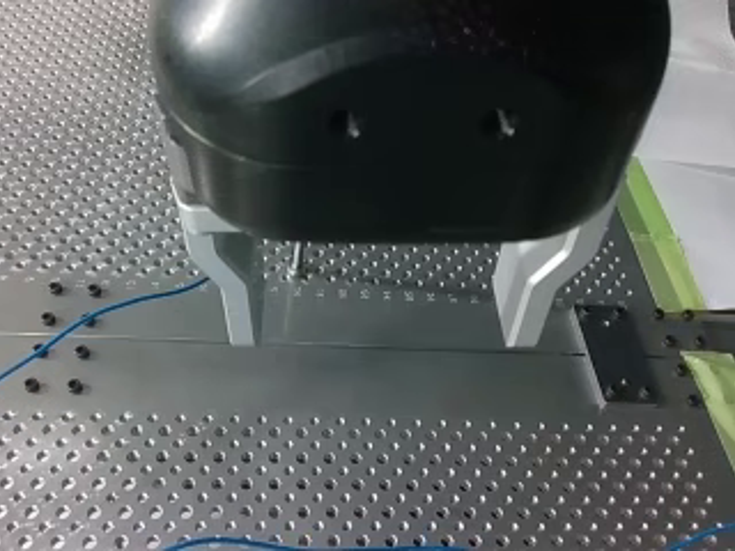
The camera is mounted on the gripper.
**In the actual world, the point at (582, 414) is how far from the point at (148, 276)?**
376 mm

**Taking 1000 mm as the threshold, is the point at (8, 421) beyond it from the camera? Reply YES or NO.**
NO

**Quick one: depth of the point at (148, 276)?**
583 mm

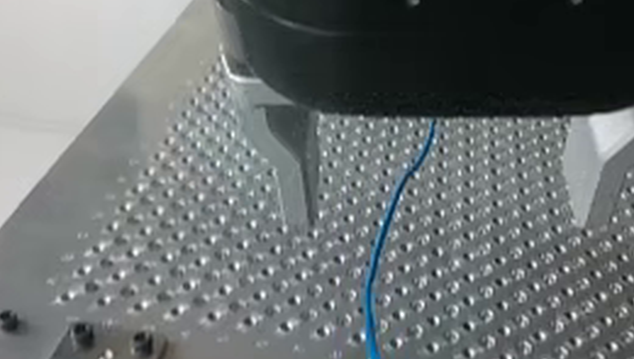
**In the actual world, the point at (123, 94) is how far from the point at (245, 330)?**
272 mm

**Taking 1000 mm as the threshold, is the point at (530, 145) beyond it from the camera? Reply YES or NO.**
NO

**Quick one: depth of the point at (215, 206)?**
492 mm

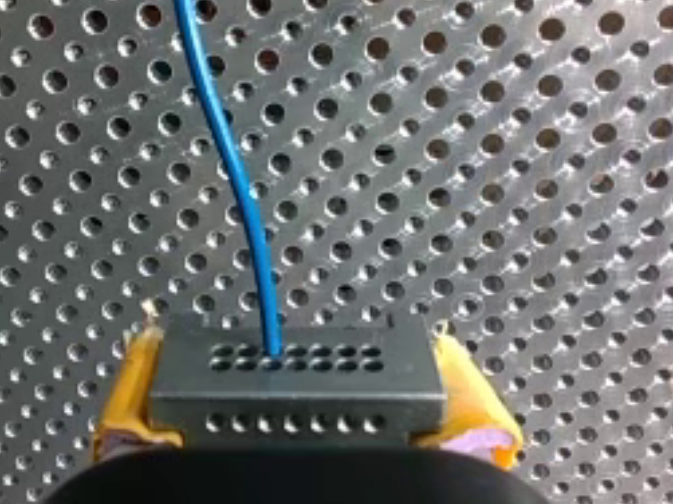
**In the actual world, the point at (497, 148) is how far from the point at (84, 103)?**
158 mm

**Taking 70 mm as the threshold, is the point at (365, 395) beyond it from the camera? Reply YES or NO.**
YES

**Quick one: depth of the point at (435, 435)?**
114 mm

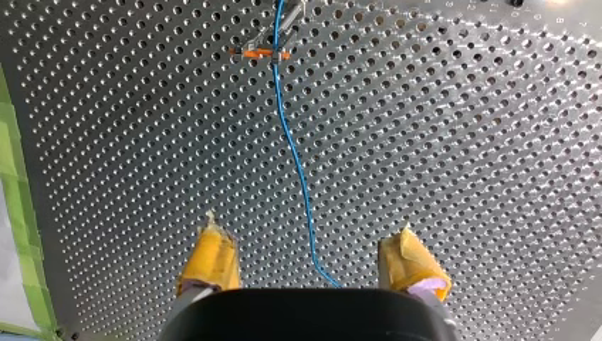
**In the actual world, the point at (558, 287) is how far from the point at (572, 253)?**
58 mm

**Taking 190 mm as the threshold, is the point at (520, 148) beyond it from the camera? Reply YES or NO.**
YES

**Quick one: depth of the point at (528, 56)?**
409 mm

